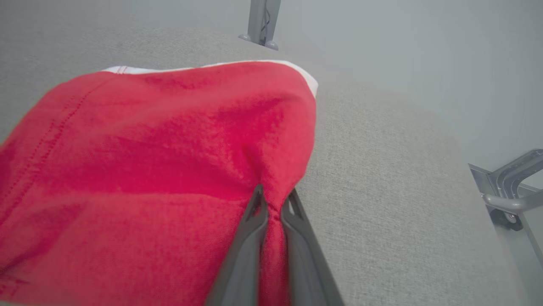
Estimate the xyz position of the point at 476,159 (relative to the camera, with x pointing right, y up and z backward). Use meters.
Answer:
(0.754, 0.040, -0.746)

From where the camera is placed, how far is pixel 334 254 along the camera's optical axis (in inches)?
6.03

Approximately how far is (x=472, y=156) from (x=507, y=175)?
0.507 ft

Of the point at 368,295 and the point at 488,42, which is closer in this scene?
the point at 368,295

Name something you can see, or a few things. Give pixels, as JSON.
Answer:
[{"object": "garment", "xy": [169, 169]}]

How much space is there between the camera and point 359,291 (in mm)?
144

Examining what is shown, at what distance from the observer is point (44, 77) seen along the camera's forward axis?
0.572 feet

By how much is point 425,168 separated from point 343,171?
115 millimetres

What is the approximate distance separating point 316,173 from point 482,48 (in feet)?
2.088

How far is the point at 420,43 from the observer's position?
508 millimetres

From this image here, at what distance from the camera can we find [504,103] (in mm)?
567

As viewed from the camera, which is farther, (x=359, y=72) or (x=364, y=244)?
(x=359, y=72)

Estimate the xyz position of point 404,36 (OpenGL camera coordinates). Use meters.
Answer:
(0.330, 0.331, -0.504)

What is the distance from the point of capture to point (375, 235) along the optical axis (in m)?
0.170

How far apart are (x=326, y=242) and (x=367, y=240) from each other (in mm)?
35

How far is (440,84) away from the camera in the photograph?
57.5 cm

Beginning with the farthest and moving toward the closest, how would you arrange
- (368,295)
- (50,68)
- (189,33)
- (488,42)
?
1. (488,42)
2. (189,33)
3. (50,68)
4. (368,295)

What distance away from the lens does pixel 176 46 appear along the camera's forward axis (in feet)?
0.823
